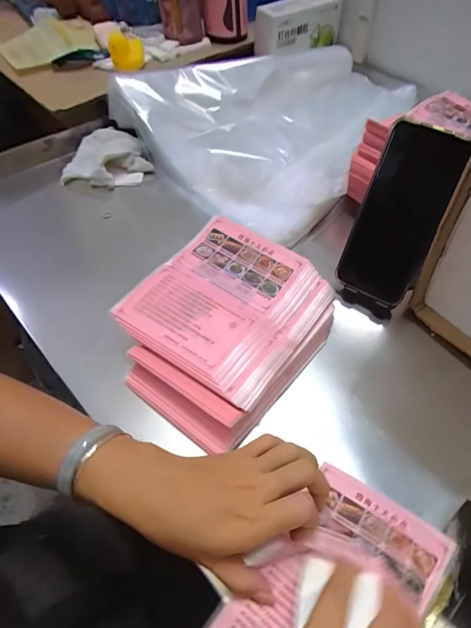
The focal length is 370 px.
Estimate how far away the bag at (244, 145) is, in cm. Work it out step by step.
Endpoints: (108, 98), (416, 98)
Physical span ≈ 46.2 cm
Apparent span = 416 − 108 = 308 px
Depth = focal length × physical span ÷ apparent span = 370 × 46.2 ÷ 308 = 55.5 cm
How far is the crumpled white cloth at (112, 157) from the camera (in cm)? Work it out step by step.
Endpoints: (62, 170), (154, 170)
Physical span ≈ 12.7 cm
Apparent span = 154 − 62 = 92 px
Depth = focal length × physical span ÷ apparent span = 370 × 12.7 ÷ 92 = 51.1 cm
